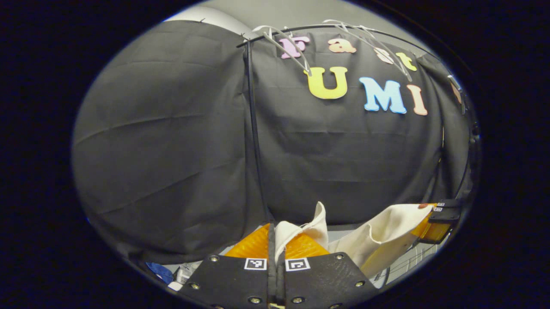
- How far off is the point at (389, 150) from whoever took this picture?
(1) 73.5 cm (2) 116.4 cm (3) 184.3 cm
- (1)
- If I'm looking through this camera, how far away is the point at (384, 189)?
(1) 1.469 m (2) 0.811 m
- (2)
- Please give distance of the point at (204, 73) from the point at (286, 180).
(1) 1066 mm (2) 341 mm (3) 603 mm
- (1)
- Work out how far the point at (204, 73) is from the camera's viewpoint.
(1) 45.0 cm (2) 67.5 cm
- (2)
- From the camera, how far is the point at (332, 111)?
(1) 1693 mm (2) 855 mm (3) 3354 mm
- (2)
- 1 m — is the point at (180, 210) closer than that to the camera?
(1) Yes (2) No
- (1)
